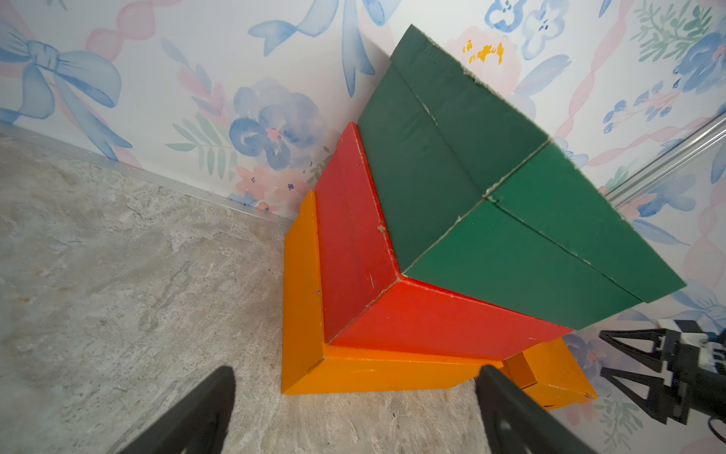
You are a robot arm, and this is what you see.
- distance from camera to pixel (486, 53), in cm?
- 39.1 cm
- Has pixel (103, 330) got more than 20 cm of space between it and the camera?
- Yes
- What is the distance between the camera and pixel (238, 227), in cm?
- 42.5 cm
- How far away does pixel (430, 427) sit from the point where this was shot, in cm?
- 39.8 cm
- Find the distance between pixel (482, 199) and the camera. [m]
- 0.144 m
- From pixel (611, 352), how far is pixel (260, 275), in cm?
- 82.1 cm
